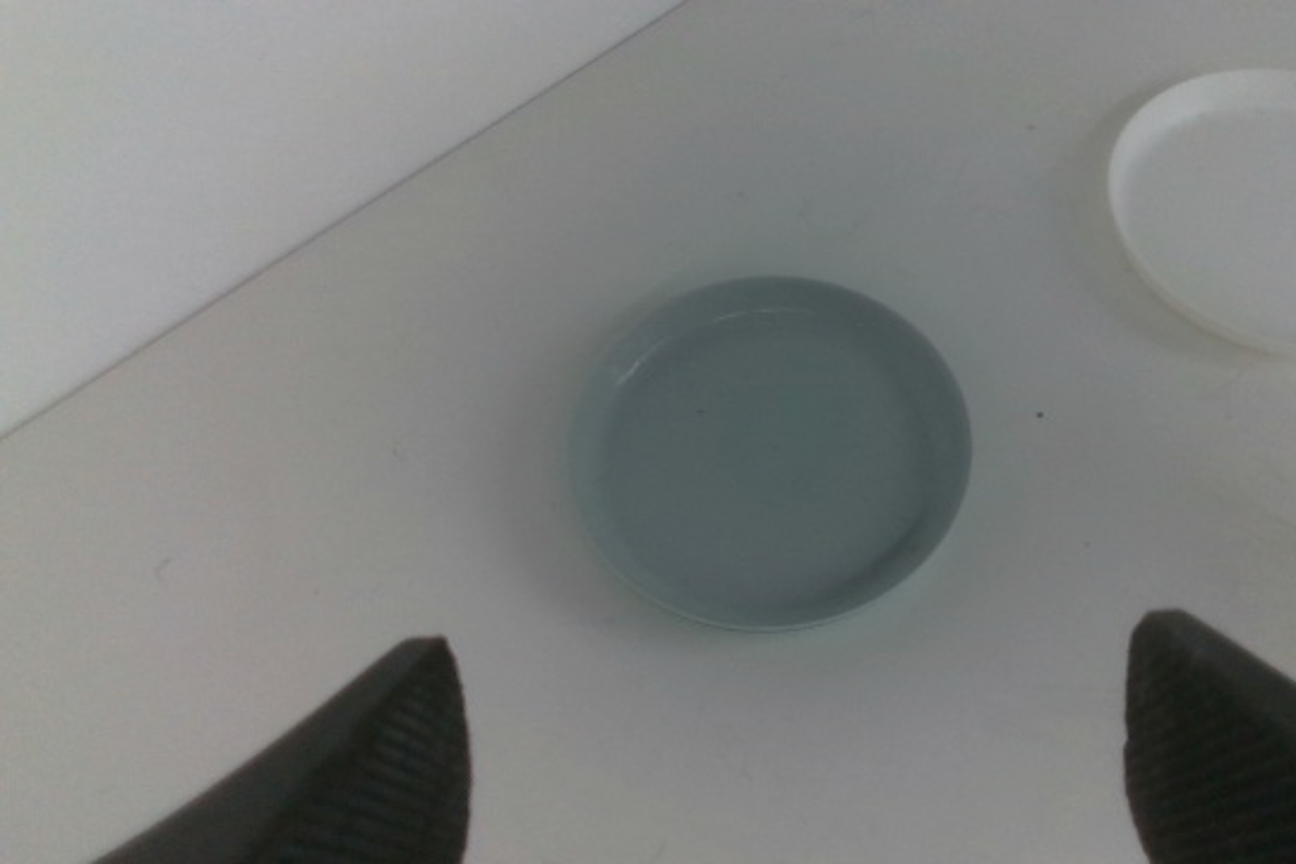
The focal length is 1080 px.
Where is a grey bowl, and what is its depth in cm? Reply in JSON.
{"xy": [774, 445], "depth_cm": 53.0}
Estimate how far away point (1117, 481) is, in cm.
50.9
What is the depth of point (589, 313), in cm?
58.0
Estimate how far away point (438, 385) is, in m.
0.558
